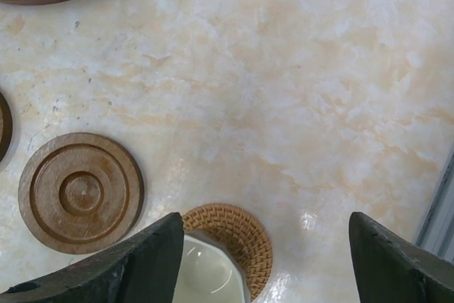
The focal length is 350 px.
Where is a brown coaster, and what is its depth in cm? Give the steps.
Position in the image: (81, 182)
Edges: (19, 193), (142, 193)
Size in the image = 142 − 19 = 123 px
True size ≈ 11.2 cm
Depth = focal length × true size ÷ size in the image = 350 × 11.2 ÷ 123 = 31.9 cm
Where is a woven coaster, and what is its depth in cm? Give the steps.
Position in the image: (230, 225)
Edges: (202, 206), (269, 275)
Size in the image = √((269 − 202)² + (275 − 206)²) = 96 px
True size ≈ 8.9 cm
Depth = focal length × true size ÷ size in the image = 350 × 8.9 ÷ 96 = 32.4 cm
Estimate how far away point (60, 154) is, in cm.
31.6
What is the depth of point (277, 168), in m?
0.33
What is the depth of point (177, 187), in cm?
32.7
